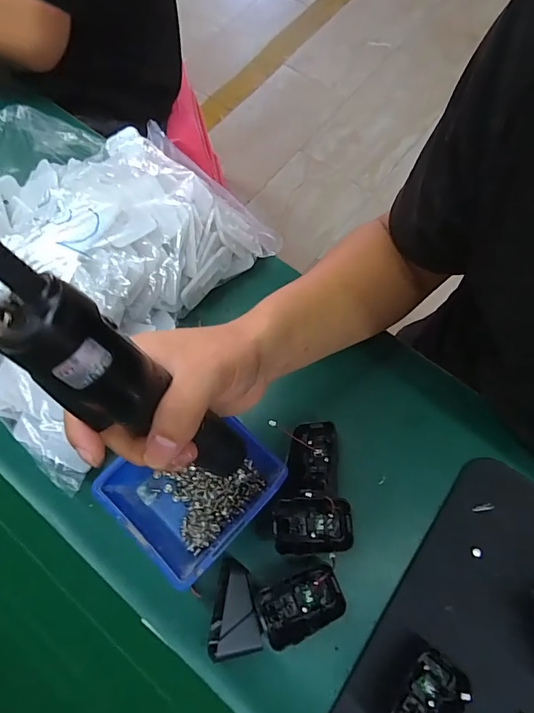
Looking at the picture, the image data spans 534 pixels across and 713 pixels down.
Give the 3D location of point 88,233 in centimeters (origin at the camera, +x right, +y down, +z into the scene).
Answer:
(-15.6, -10.7, 38.1)

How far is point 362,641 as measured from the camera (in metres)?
0.360

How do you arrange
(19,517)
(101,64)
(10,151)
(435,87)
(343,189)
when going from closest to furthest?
(19,517) → (10,151) → (101,64) → (343,189) → (435,87)

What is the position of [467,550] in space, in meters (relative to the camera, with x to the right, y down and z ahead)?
(0.173, 0.168, 0.377)

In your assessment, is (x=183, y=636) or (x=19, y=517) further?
(x=19, y=517)

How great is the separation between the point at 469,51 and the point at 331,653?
1.980 m

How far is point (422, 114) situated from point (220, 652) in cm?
173.7

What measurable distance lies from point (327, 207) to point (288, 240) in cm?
17.0

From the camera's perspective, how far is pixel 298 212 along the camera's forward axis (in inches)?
55.89

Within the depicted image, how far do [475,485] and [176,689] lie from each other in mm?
312

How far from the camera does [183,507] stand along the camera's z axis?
15.63 inches

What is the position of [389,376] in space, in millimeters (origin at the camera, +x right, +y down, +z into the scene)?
(125, 20, 443)

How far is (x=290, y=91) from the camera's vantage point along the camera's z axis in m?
1.585

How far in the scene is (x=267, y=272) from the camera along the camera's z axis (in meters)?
0.482

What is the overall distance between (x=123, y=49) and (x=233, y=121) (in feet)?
2.979

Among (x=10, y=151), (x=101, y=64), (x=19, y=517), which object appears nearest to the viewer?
(x=19, y=517)

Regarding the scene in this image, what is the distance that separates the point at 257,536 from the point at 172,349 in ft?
0.741

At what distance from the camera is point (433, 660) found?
344 millimetres

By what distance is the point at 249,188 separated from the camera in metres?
1.485

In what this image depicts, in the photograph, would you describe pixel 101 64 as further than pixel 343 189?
No

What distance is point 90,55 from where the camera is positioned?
0.680 metres

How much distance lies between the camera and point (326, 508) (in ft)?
1.275

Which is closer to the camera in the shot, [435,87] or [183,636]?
[183,636]
